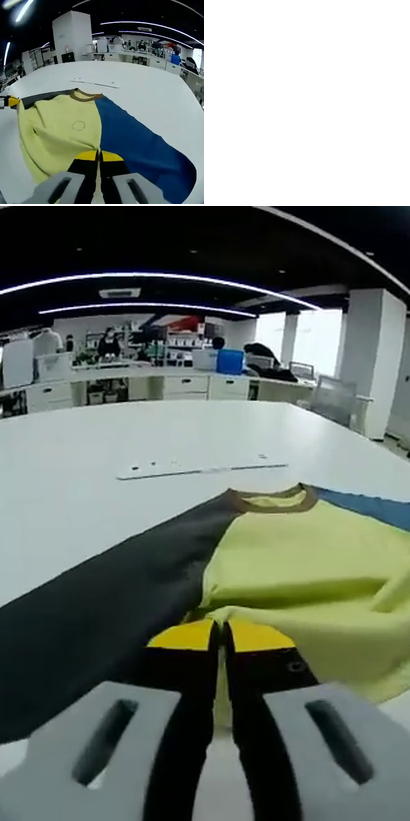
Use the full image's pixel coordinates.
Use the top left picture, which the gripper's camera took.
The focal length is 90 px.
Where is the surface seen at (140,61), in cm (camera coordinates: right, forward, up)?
(181.8, 366.0, 193.2)

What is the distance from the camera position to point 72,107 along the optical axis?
26.2cm

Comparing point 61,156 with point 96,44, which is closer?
point 61,156

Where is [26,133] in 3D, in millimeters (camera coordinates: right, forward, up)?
(-170, 141, -69)

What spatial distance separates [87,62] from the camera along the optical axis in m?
0.895

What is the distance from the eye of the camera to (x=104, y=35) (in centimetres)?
449.9

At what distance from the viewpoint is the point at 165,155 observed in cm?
12.0

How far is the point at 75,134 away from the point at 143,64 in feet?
14.442

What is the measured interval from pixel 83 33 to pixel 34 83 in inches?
107.18

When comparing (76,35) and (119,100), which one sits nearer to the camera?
(119,100)

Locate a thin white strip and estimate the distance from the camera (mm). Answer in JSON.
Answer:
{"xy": [95, 82], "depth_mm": 416}

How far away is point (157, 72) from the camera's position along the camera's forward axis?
0.553 meters

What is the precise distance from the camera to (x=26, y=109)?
10.99 inches

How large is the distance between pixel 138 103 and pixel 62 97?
0.877ft

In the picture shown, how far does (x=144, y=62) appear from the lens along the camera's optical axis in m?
3.556

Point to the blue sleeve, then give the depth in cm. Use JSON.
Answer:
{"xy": [143, 148], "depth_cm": 14.3}

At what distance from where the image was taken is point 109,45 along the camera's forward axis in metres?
1.965

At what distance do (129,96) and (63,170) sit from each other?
0.939 ft

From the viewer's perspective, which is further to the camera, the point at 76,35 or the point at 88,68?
the point at 76,35
